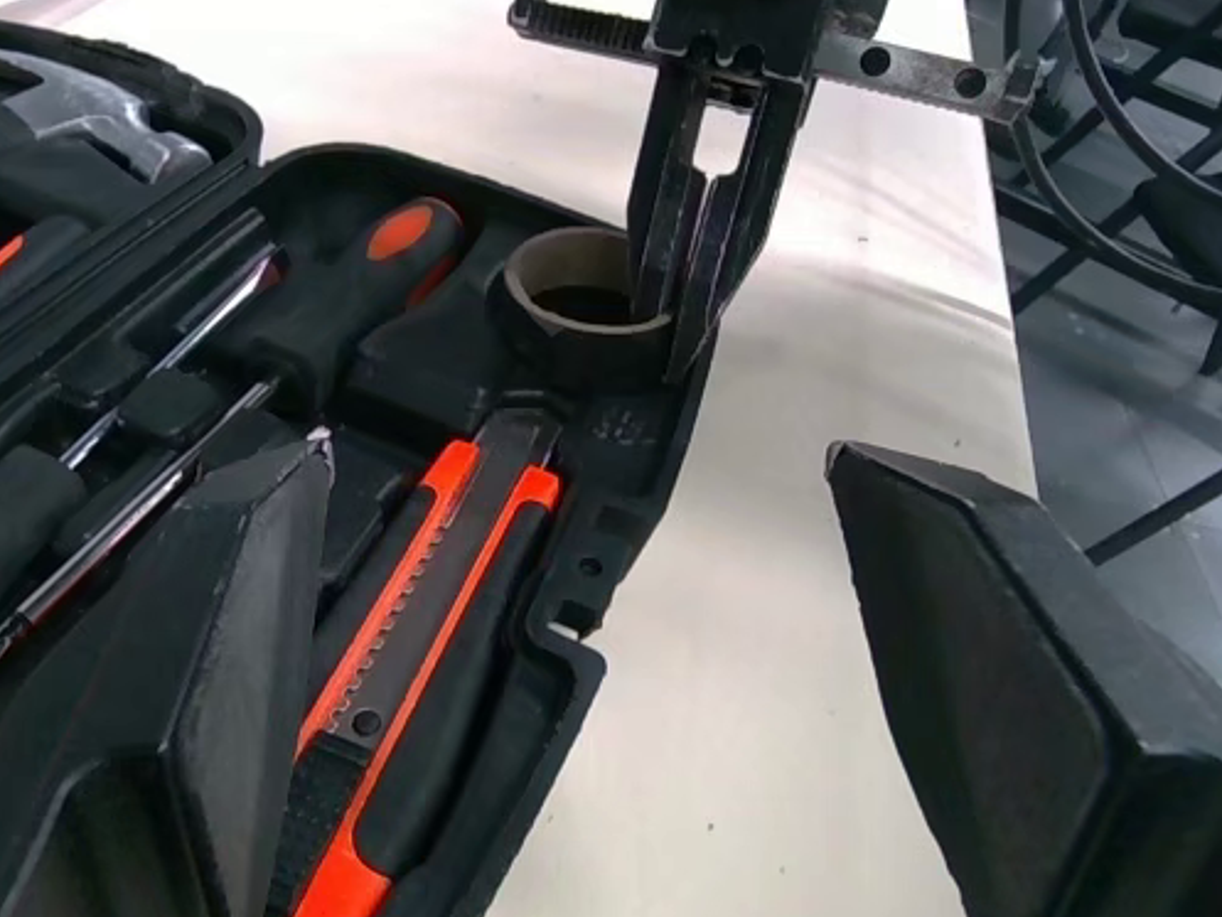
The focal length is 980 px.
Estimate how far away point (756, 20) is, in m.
0.198
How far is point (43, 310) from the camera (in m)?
0.216
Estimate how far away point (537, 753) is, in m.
0.161
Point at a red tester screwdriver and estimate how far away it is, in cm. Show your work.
Position in the image: (387, 728)
Edge pixels: (334, 668), (470, 718)
Size in pixels = √((470 − 334)² + (718 − 668)²) = 145 px
True size ≈ 2.6 cm
Distance from the camera = focal length × true size ÷ size in pixels = 980 × 2.6 ÷ 145 = 17.6 cm
